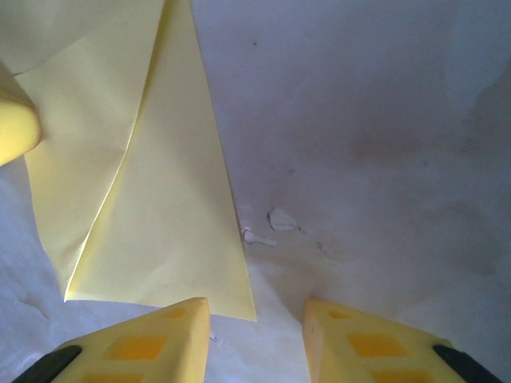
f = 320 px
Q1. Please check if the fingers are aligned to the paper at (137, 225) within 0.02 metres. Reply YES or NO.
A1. NO

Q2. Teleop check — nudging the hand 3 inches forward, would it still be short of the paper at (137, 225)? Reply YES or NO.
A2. NO

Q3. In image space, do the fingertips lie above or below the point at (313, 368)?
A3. above

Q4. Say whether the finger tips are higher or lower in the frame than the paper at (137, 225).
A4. lower

